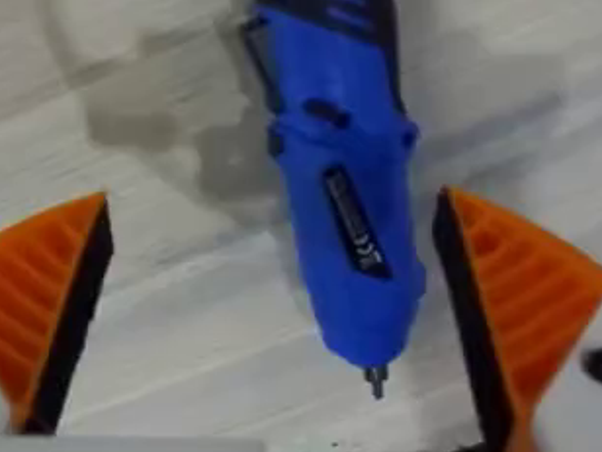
The blue screwdriver at pixel [327, 134] is how far from the camera, in centimetres? Round it. Leave out the unit. 25
Pixel [493, 132] is how far from the camera, in centimetres? Round it. Leave out the unit. 30
Pixel [0, 169] is how far from the camera, in centimetres? Round it. Leave out the unit. 29
